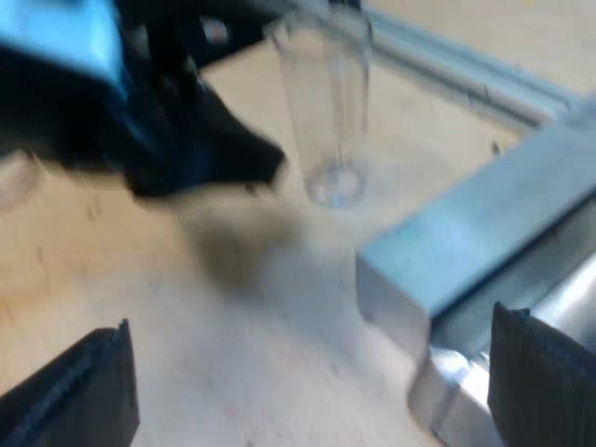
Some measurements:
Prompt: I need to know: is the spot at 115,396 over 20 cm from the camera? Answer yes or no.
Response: no

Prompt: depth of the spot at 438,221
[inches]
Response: roughly 11.2 in

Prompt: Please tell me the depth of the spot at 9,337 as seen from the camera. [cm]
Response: roughly 32.1 cm

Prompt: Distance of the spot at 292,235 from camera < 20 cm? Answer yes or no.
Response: no

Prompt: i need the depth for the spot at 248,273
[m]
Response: roughly 0.338 m

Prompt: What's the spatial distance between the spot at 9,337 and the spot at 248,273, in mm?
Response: roughly 137 mm

